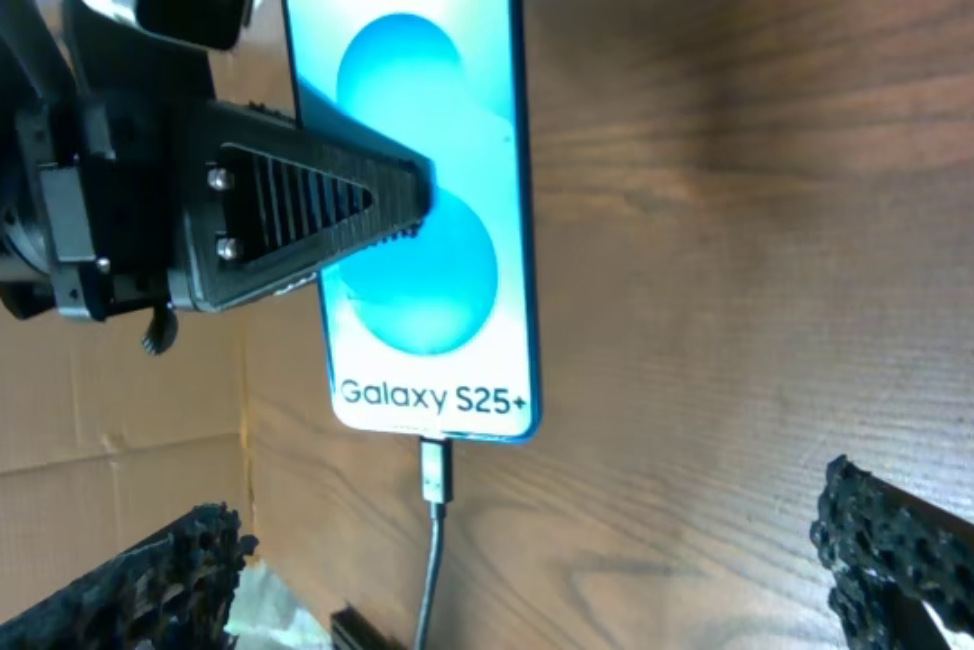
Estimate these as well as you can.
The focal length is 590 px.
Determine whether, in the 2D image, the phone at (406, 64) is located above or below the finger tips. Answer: above
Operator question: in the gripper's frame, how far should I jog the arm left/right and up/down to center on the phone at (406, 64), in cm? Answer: left 2.8 centimetres and up 6.9 centimetres
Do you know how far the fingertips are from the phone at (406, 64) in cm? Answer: about 13.2 centimetres
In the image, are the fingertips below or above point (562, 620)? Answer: above
